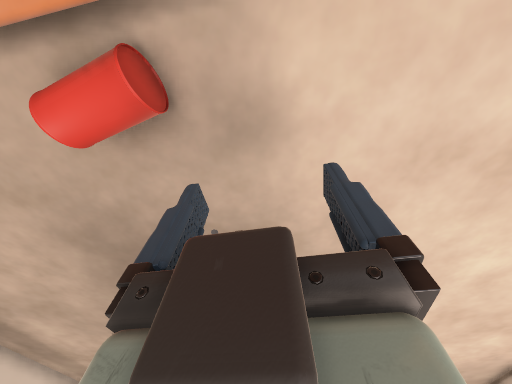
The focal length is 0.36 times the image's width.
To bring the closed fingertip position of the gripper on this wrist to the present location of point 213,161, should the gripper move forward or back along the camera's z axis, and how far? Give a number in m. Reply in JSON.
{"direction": "forward", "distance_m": 0.154}

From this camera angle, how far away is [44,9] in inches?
6.05

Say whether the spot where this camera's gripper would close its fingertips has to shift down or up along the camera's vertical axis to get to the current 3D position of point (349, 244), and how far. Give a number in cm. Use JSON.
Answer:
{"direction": "down", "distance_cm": 3.2}

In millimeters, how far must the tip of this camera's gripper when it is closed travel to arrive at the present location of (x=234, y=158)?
163

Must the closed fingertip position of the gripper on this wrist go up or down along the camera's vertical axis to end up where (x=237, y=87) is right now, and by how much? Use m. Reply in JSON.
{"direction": "up", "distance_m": 0.131}

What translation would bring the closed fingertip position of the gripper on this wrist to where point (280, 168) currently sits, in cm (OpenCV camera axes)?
(3.5, -3.5, 15.9)

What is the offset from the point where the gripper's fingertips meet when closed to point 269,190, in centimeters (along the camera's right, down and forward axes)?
(1.9, 0.0, 18.3)

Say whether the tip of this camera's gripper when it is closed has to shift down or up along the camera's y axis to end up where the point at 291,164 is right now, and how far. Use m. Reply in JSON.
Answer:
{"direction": "up", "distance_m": 0.041}

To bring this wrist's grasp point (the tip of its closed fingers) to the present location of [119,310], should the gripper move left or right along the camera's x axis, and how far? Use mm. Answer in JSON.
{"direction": "left", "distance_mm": 51}

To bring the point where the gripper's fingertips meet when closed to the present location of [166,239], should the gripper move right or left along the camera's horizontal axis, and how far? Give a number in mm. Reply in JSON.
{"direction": "left", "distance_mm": 53}

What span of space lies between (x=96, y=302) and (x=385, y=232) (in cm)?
74.9

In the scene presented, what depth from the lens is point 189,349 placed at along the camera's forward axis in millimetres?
35

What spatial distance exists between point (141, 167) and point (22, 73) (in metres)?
0.169

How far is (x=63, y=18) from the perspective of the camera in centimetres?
21.9

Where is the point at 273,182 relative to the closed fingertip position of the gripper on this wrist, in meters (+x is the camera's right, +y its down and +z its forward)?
(0.025, -0.013, 0.174)

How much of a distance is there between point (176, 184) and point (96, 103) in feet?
0.518

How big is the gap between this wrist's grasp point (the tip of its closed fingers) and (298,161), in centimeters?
17.0

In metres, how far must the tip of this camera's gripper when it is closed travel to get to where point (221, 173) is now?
0.179

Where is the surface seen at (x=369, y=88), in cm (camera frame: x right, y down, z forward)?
(14.4, -13.1, 25.3)

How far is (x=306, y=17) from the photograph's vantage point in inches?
8.49
